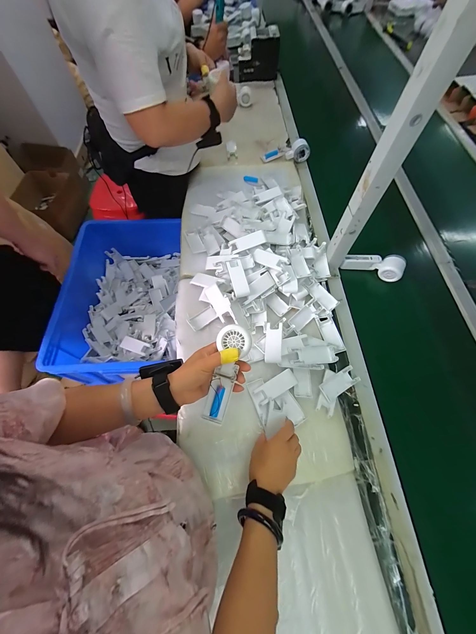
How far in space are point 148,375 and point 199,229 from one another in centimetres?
49.6

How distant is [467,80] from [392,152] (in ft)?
4.155

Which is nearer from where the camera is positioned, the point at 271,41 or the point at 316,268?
the point at 316,268

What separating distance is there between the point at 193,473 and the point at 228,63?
159.8cm

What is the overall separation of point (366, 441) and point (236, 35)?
76.06 inches

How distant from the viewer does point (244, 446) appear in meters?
0.509

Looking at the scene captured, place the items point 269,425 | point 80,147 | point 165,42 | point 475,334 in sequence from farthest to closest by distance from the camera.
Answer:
point 80,147 > point 475,334 > point 165,42 > point 269,425

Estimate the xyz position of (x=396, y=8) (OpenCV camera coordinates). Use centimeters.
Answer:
(97.4, -189.9, 148.4)

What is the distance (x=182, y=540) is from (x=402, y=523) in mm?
433

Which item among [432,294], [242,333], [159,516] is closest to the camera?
[159,516]

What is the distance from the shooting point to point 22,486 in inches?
7.37

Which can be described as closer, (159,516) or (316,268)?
(159,516)

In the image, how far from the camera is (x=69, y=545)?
18.0 centimetres

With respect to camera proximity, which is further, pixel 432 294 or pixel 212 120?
pixel 432 294

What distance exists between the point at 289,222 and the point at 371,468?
25.08 inches

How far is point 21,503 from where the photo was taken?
180mm

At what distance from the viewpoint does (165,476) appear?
1.212 feet

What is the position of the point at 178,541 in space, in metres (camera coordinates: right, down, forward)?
(-0.064, 0.242, 0.259)

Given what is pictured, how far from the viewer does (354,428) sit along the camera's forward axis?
525 millimetres

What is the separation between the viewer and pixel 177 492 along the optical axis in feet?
1.182

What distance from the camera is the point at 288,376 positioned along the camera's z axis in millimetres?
546

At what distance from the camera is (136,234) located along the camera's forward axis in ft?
2.882

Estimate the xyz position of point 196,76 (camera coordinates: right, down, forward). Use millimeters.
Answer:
(-117, -680, 681)
